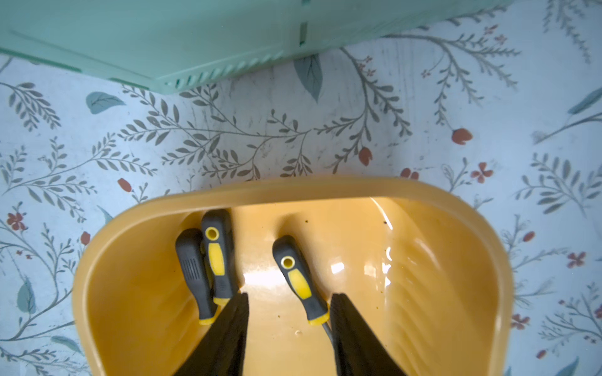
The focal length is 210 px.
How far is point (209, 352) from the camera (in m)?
0.061
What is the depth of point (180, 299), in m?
0.140
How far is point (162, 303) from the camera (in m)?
0.130
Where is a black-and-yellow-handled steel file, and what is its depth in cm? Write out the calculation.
Pixel: (216, 223)
Edge pixels: (206, 259), (233, 256)
Apparent span = √((233 − 206)² + (259 − 256)²) = 27 px
True span ≈ 1.7 cm
Depth = focal length × true span / apparent span = 210 × 1.7 / 27 = 13.2 cm
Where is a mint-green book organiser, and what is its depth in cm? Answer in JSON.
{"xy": [166, 47], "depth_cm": 7.4}
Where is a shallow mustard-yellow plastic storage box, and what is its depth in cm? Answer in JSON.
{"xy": [398, 246], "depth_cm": 13.3}
